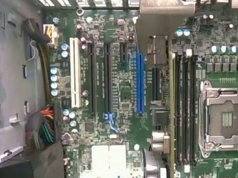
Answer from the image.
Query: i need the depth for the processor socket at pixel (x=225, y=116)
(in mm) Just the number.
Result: 336
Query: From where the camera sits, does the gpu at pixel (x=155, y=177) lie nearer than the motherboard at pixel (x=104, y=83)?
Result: Yes
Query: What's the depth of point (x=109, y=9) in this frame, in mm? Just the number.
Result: 349
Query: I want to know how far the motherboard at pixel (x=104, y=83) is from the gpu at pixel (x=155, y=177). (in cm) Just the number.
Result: 22.4
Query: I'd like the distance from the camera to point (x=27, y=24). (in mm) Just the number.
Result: 287
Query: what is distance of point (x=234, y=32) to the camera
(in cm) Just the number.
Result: 33.8
